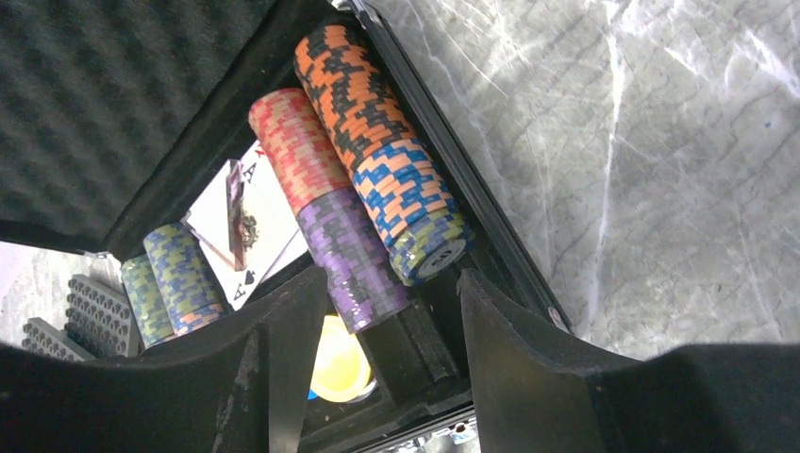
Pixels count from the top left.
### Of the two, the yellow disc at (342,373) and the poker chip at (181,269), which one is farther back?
I think the poker chip.

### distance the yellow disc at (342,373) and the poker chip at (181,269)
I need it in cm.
They're about 14.0 cm apart.

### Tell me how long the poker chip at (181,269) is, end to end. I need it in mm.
67 mm.

